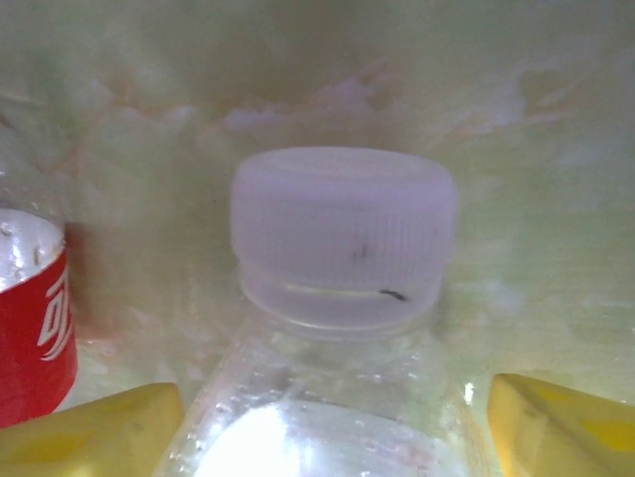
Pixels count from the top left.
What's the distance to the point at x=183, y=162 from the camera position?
10.6cm
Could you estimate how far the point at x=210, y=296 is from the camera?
11.8cm
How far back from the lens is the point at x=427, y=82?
8.0cm
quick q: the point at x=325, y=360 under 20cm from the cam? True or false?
True
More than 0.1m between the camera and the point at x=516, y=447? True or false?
False
